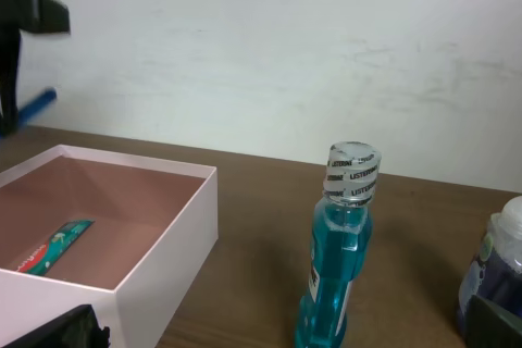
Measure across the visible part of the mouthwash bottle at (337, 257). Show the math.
Real size ≈ 3.4 cm
Endpoints: (310, 253), (364, 261)
Size in pixels = √((364 - 310)² + (261 - 253)²) = 55 px
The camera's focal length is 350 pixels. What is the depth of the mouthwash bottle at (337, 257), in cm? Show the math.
Depth = focal length × real size / size in pixels = 350 × 3.4 / 55 = 21.6 cm
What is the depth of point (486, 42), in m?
0.49
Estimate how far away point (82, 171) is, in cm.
40.2
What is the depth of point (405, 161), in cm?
59.7
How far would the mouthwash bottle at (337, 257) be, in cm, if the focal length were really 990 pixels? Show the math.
Depth = focal length × real size / size in pixels = 990 × 3.4 / 55 = 61.2 cm
